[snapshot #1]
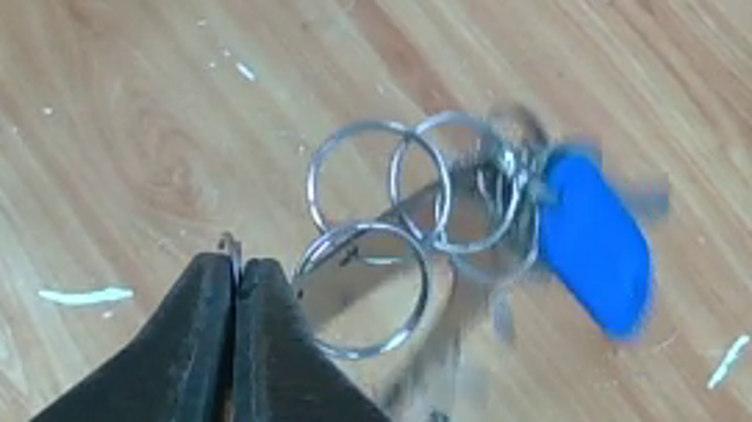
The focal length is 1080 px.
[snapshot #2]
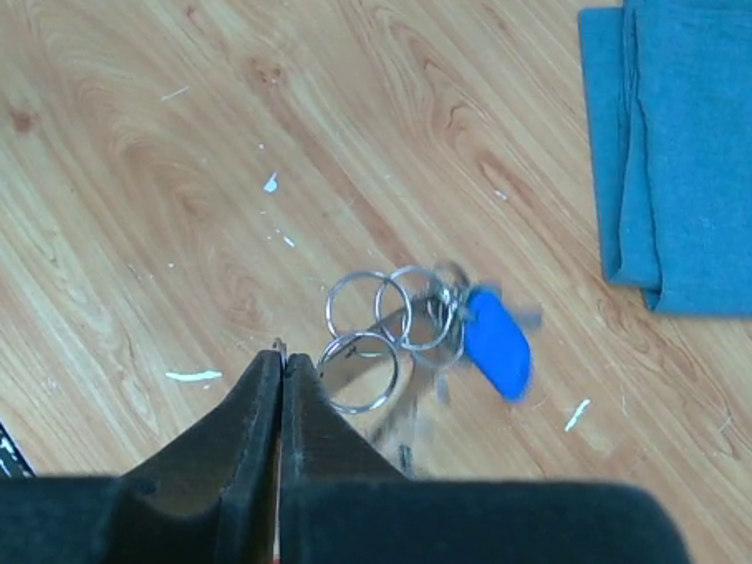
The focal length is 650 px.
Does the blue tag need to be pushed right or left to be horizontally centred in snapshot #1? Left
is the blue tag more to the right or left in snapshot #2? Right
